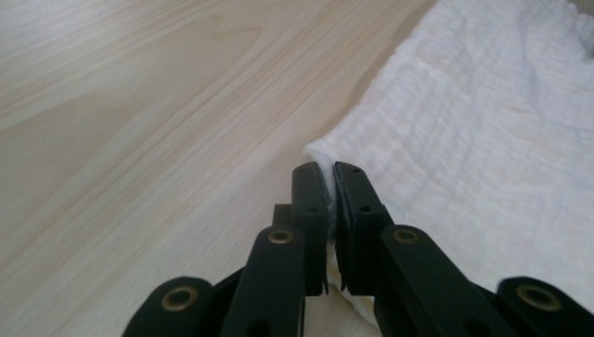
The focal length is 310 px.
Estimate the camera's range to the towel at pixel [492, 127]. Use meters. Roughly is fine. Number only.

0.16

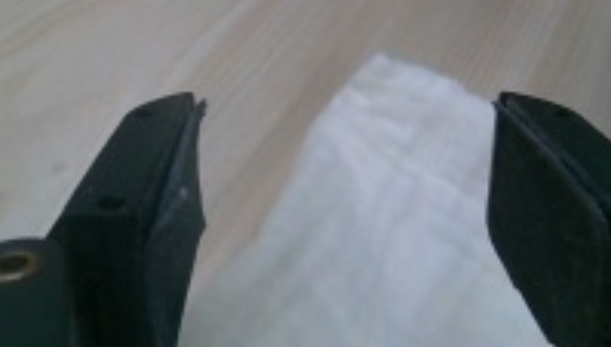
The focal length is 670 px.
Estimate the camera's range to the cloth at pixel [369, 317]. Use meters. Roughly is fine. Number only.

0.17

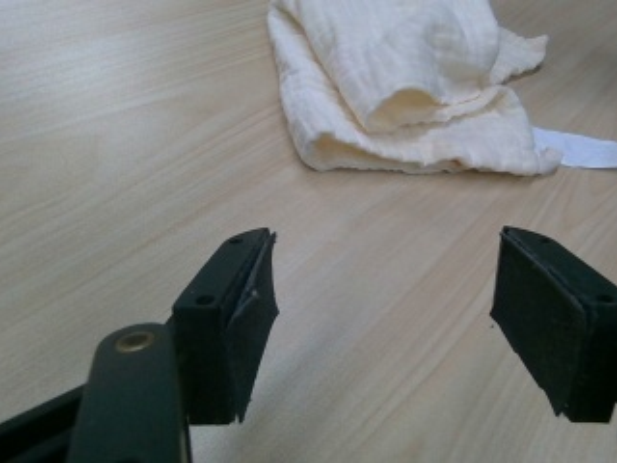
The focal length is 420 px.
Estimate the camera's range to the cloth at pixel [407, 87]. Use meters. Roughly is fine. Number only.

0.20

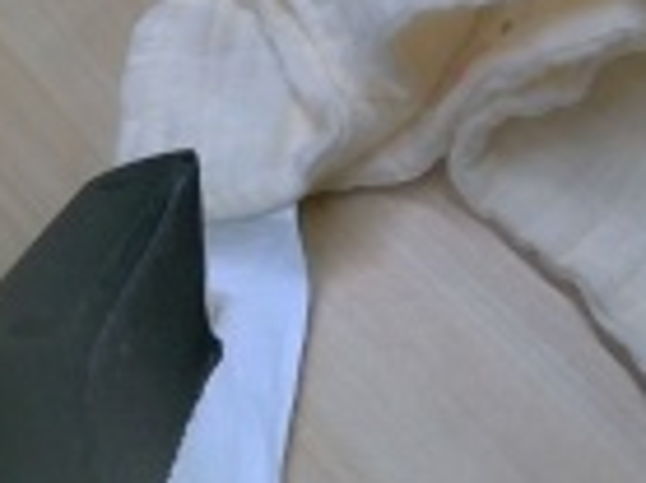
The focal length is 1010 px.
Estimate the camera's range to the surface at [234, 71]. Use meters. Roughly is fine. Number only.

0.24

